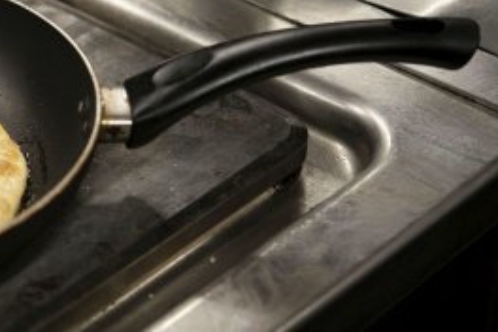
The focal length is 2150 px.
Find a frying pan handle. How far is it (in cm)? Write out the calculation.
Position in the image: (287, 57)
Edge pixels: (129, 95), (476, 23)
Apparent span = √((476 - 129)² + (95 - 23)²) = 354 px
Real span ≈ 15.3 cm
Depth = focal length × real span / apparent span = 2150 × 15.3 / 354 = 92.9 cm
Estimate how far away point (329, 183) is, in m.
0.98
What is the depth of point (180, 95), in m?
0.92
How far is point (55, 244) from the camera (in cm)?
92.1
